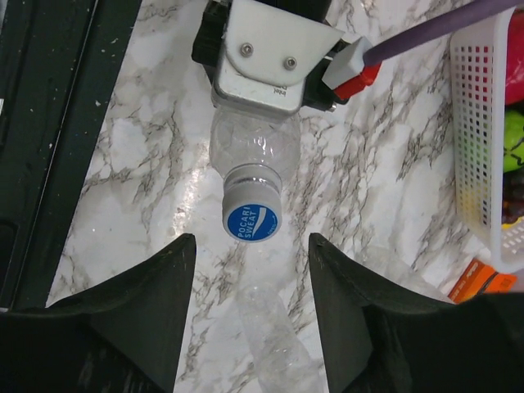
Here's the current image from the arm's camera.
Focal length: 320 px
Lateral offset, tool tip to the bottle near (284, 368)?
=> 28 mm to the right, approximately.
Can you tell how far the bottle near (284, 368) is from the camera?
=> 342 mm from the camera.
